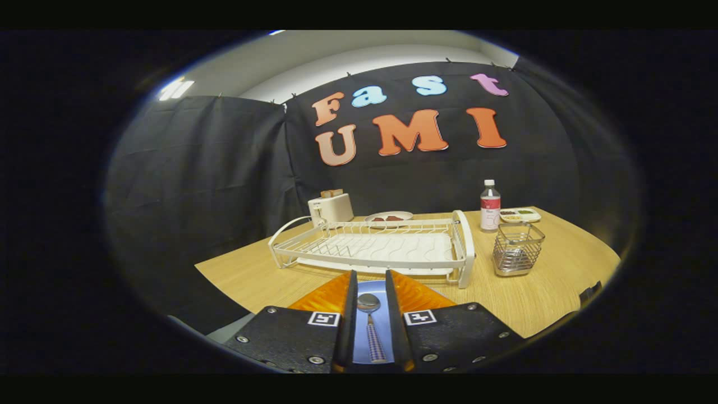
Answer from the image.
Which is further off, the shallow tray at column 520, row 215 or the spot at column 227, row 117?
The spot at column 227, row 117

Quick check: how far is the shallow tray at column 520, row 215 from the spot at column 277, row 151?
136.5 cm

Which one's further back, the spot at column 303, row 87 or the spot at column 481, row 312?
The spot at column 303, row 87

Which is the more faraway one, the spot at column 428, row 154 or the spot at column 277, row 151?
The spot at column 277, row 151

